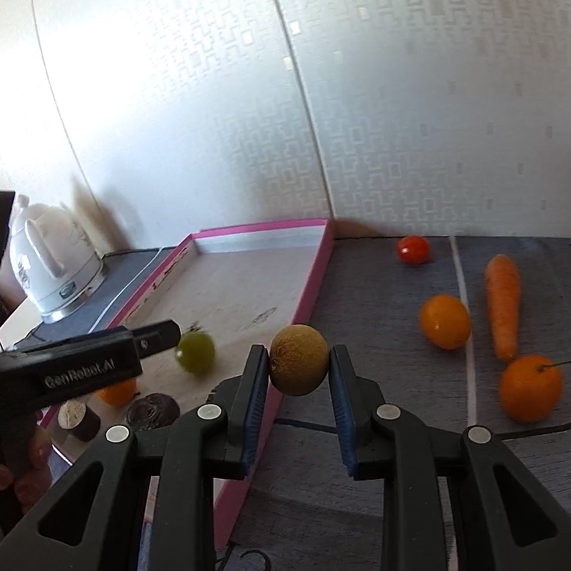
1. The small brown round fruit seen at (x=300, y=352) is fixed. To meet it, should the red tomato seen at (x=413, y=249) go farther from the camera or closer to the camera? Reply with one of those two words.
closer
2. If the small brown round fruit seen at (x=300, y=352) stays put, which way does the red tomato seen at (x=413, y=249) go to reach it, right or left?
left
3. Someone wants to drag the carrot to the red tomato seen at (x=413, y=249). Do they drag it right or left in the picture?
left
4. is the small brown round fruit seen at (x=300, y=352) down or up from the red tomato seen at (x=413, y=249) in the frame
down
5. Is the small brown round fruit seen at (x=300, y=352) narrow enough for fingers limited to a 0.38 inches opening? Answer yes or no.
No
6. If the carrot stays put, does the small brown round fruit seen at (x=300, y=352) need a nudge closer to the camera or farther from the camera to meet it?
farther
